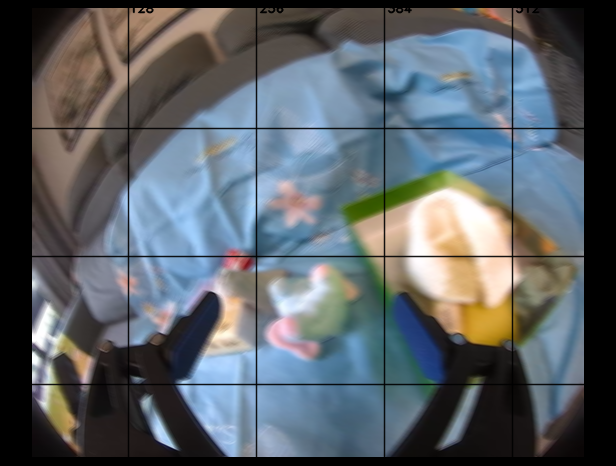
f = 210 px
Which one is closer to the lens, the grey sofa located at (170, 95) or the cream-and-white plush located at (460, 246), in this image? The cream-and-white plush.
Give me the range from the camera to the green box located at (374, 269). 19.2 cm.
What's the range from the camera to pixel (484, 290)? 13.7 cm.
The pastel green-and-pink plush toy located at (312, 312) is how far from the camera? 21.2 cm.
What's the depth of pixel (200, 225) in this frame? 40.1 cm.
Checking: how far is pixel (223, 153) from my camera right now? 36.4 cm.
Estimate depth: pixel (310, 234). 41.0 cm.
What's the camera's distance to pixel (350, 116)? 31.2 cm.
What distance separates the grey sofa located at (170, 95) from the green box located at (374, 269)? 74.9 cm.
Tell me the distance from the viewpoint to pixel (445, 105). 29.8 cm.
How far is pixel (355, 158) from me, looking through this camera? 34.5 cm.
